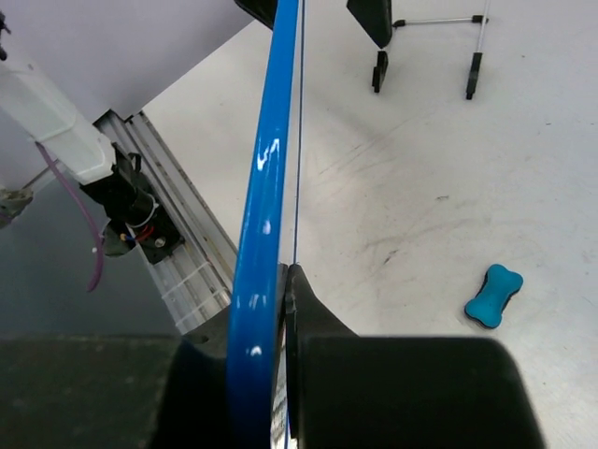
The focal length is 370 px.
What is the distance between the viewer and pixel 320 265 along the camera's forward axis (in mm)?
518

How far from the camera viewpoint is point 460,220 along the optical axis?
0.485 m

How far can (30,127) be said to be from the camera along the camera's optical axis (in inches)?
16.81

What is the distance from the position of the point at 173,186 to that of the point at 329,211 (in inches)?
12.31

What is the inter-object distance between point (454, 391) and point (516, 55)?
68.5 centimetres

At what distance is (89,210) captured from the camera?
0.717 meters

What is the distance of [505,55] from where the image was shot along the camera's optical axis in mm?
569

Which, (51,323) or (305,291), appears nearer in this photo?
(305,291)

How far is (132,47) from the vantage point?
0.755 metres

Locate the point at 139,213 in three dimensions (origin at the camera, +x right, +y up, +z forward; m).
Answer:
(-0.263, 0.027, 0.601)

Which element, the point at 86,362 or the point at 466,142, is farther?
the point at 466,142

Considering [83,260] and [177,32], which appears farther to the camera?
[177,32]

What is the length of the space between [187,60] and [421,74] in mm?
535

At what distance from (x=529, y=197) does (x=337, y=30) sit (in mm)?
479

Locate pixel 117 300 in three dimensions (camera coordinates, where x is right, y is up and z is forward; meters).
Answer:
(-0.302, -0.117, 0.604)

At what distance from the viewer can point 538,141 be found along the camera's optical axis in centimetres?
49.6

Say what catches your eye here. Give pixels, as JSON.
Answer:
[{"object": "wire stand", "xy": [475, 77]}]

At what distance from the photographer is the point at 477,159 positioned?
1.680ft
